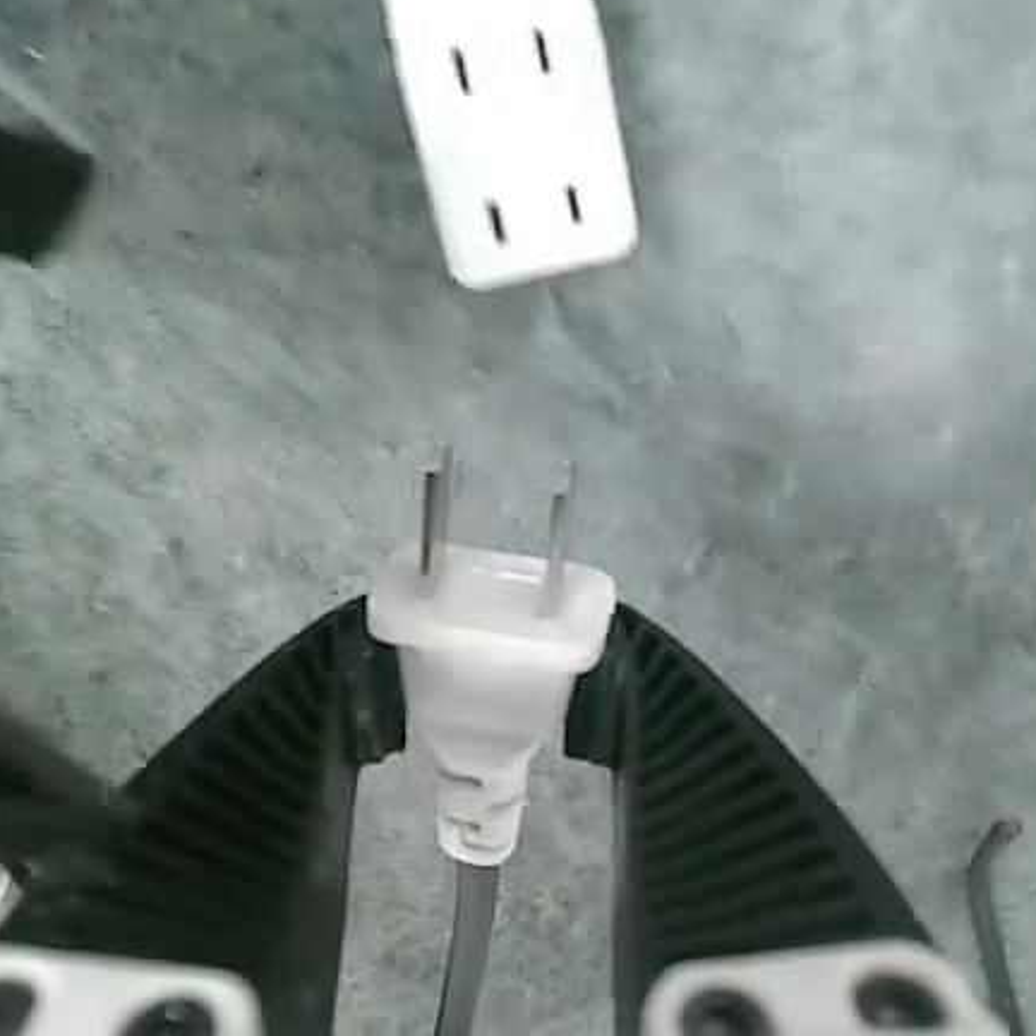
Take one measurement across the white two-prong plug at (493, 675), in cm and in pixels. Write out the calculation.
Actual size: about 2.5 cm
Edge pixels: (368, 619), (567, 709)
Size in pixels = sqrt((567 - 368)^2 + (709 - 619)^2) = 218 px
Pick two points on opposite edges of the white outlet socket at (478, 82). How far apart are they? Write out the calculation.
Actual size: about 3.1 cm
Edge pixels: (400, 100), (606, 53)
Size in pixels = sqrt((606 - 400)^2 + (100 - 53)^2) = 211 px
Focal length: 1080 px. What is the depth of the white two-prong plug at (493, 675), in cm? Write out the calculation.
Distance from the camera = focal length * actual size / size in pixels = 1080 * 2.5 / 218 = 12.4 cm
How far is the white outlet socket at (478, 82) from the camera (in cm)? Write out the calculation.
Distance from the camera = focal length * actual size / size in pixels = 1080 * 3.1 / 211 = 15.9 cm
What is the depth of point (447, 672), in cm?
12.4
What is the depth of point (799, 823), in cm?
9.5
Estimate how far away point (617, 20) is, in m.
0.171
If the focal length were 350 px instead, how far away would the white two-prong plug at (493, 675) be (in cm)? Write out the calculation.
Distance from the camera = focal length * actual size / size in pixels = 350 * 2.5 / 218 = 4.0 cm
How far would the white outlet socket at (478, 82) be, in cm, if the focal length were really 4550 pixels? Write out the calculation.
Distance from the camera = focal length * actual size / size in pixels = 4550 * 3.1 / 211 = 66.8 cm
